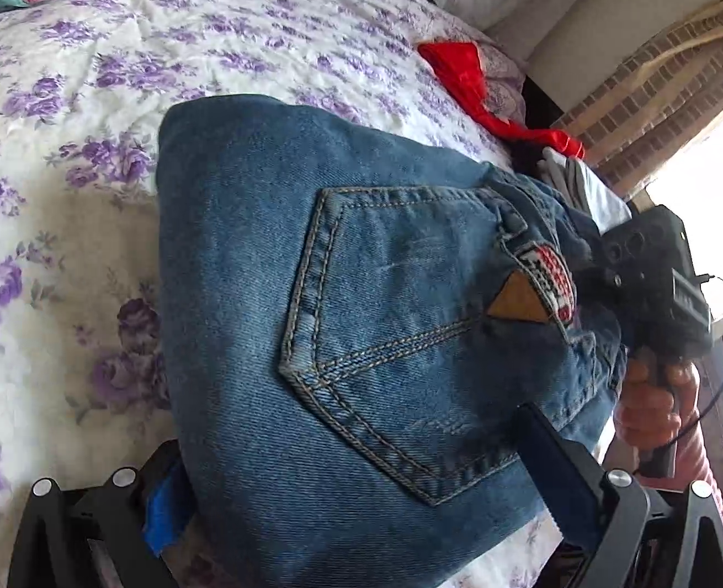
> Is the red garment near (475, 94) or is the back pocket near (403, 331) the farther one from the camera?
the red garment
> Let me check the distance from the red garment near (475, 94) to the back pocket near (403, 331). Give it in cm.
about 70.1 cm
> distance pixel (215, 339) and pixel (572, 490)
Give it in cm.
about 9.5 cm
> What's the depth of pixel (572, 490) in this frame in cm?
about 6.3 cm
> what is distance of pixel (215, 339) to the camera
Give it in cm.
about 7.3 cm
